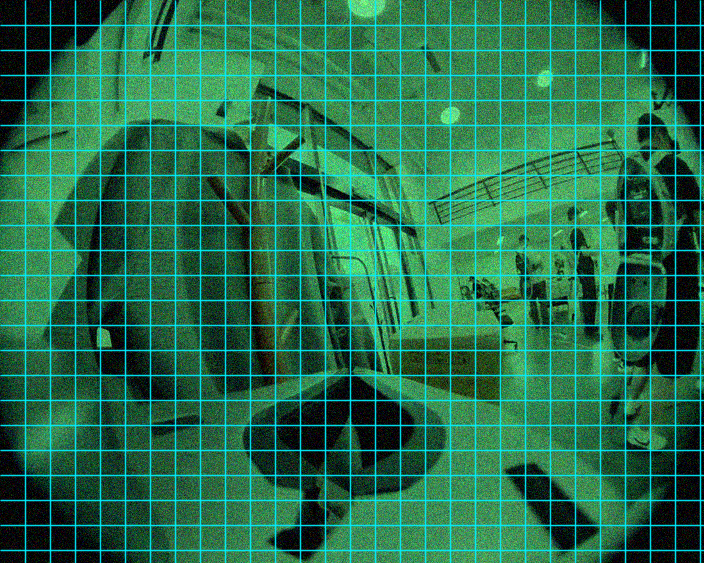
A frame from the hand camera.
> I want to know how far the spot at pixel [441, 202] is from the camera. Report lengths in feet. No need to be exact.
About 14 feet
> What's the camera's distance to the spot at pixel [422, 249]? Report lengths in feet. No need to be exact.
About 12 feet
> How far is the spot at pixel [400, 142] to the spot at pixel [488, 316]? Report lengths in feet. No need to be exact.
About 15 feet
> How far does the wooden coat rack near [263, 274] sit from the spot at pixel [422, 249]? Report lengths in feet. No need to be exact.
About 13 feet
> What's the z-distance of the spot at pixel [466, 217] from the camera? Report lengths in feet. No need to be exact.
About 13 feet
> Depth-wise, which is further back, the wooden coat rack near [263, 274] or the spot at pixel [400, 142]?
The spot at pixel [400, 142]
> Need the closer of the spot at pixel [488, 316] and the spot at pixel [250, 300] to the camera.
The spot at pixel [250, 300]
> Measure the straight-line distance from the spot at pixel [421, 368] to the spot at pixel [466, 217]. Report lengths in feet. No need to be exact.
About 16 feet
